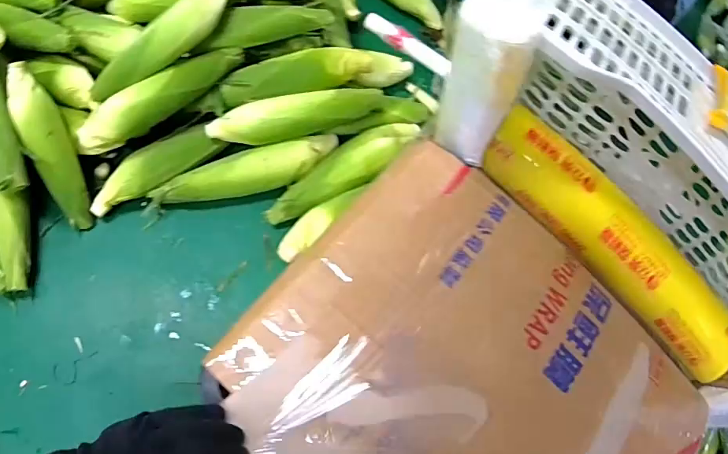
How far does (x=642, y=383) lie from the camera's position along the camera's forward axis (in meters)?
0.41

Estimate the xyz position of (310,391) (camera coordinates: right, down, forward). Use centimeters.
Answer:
(-3.7, 12.8, 36.3)

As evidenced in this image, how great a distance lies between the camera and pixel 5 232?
22.24 inches

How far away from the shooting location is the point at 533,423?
15.06 inches

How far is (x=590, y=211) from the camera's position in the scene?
47.8cm

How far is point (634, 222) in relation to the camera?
483mm

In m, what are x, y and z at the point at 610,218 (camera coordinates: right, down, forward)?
(0.270, -0.004, 0.477)

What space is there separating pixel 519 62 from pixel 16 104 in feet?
2.03

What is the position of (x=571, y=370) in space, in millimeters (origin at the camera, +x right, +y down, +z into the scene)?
(197, 130, 405)

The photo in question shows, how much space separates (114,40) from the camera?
603 mm

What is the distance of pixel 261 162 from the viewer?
67.3 centimetres

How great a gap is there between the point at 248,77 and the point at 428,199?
14.52 inches

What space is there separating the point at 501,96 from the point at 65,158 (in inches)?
22.44

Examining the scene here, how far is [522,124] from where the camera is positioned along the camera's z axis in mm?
497

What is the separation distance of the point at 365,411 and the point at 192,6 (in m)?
0.54

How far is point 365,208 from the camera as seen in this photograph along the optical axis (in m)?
0.44

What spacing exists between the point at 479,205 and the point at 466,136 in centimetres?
6.5

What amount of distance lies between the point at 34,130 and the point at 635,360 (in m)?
0.78
